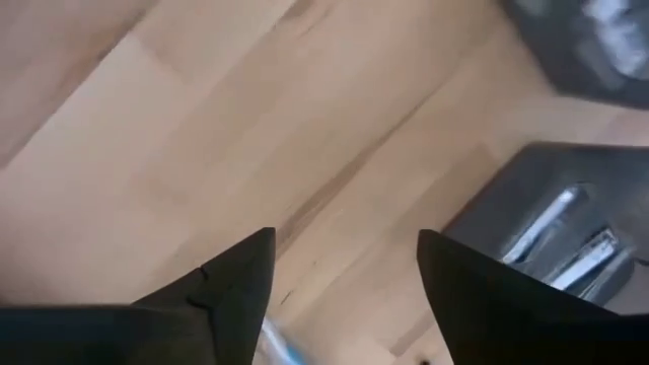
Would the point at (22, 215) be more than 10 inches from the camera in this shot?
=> Nope.
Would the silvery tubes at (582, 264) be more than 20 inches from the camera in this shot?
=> Nope.
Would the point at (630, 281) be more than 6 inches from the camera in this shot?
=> Yep.
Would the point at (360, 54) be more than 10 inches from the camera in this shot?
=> Nope.
